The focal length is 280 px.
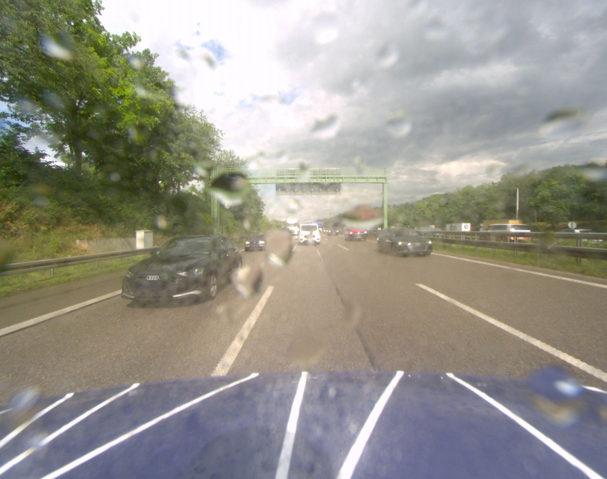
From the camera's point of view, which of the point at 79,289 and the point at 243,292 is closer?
the point at 243,292

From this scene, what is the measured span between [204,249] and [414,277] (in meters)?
6.37

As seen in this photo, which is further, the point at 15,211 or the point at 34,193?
the point at 34,193

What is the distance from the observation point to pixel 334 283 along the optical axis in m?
8.33

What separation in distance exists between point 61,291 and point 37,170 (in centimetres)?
1240

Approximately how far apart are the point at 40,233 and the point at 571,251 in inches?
894

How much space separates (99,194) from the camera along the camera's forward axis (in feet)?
62.2

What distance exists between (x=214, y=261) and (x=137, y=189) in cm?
2654

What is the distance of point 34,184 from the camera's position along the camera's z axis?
623 inches

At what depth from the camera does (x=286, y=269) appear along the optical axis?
11201 mm

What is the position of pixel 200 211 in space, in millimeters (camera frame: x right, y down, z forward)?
(-14682, -4061, 40405)

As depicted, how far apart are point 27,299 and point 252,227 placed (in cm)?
5885

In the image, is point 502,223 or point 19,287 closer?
point 19,287

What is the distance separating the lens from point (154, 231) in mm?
22444

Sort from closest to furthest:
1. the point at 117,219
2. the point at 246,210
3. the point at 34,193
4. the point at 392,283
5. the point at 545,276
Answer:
the point at 392,283
the point at 545,276
the point at 34,193
the point at 117,219
the point at 246,210

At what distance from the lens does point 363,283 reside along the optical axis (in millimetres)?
8204

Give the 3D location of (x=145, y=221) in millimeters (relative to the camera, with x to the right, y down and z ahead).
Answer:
(-12391, -1457, 22231)

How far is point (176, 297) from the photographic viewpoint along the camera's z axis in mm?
5454

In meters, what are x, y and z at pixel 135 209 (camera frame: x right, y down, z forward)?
(-13.13, -2.32, 22.15)

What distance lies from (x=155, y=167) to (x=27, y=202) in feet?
26.8

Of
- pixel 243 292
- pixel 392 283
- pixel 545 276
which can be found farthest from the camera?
pixel 545 276

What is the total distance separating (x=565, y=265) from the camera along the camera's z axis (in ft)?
30.6

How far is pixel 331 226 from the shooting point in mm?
57394
